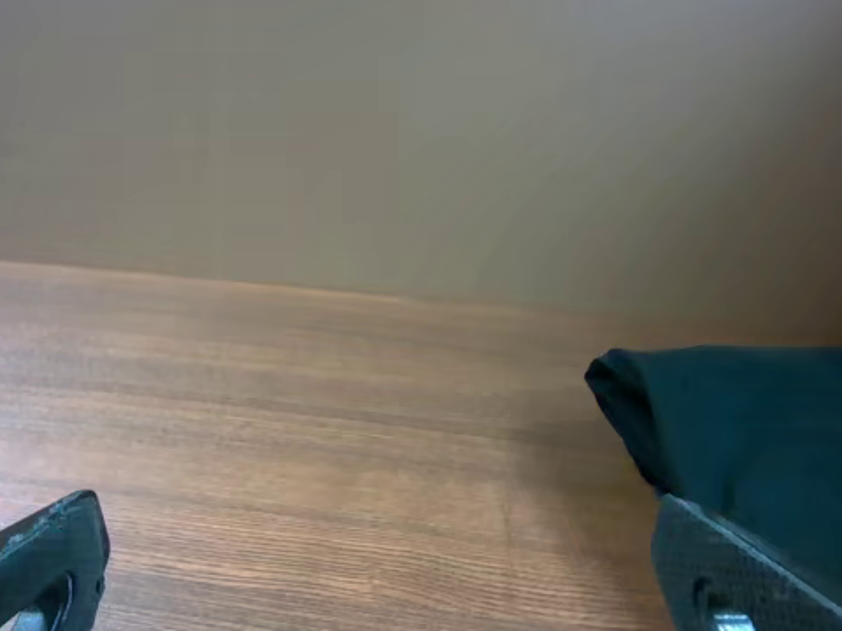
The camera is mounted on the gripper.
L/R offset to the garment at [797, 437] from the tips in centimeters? right: 20.3 cm
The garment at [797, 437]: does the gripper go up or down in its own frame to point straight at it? down
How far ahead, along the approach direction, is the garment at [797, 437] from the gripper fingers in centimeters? about 16.3 cm
